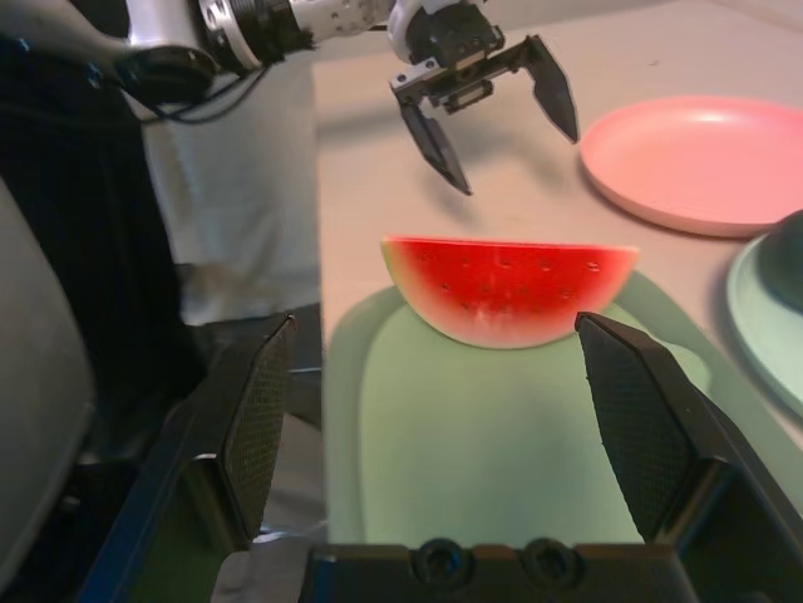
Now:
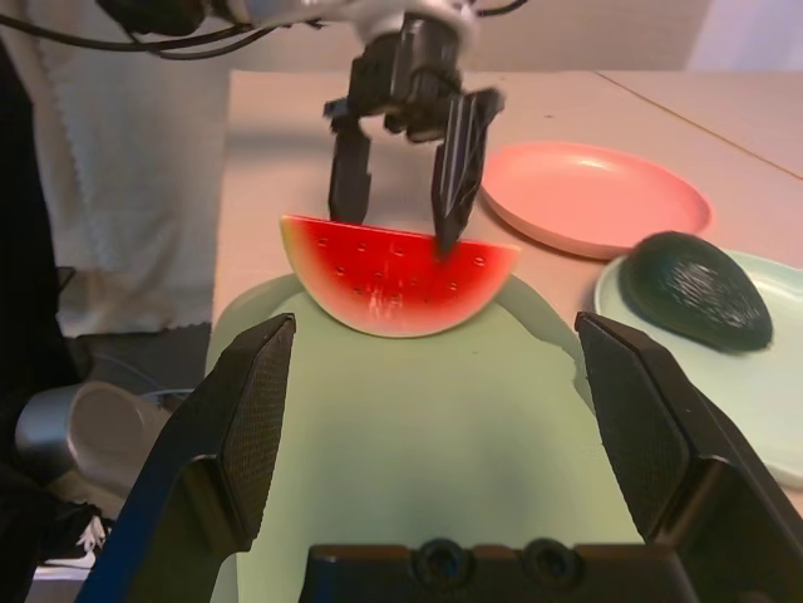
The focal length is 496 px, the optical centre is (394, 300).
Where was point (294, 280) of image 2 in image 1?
[396, 296]
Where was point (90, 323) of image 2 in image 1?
[210, 312]
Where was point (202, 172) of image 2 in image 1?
[295, 161]
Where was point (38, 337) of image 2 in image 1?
[171, 341]
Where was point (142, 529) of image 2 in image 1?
on the gripper
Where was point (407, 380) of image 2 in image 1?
[521, 396]
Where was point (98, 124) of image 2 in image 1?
[198, 128]
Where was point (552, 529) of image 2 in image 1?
hidden
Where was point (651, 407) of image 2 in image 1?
on the gripper
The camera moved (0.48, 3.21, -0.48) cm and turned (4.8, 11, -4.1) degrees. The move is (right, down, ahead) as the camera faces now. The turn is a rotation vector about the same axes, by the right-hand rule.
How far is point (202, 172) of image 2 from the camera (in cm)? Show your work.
Same point in image 1: (295, 161)
Lens distortion: small
Corrected for the turn = (295, 161) rotated by (-4.8, -11, 4.1) degrees = (203, 188)
Disparity in y = 188 - 172 = 16 px
Pixels from centre = 188 - 300 = -112 px
Depth = (focal length × move down - pixels from centre × move ahead) / disparity = (496 × 3.21 - (-112) × (-0.48)) / 16 = (1592.16 - 53.76) / 16 = 1538.4 / 16 = 96.2 cm
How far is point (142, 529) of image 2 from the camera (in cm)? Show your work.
Same point in image 1: it moves with the camera, so can't triangulate
Estimated depth ≈ 6.7 cm
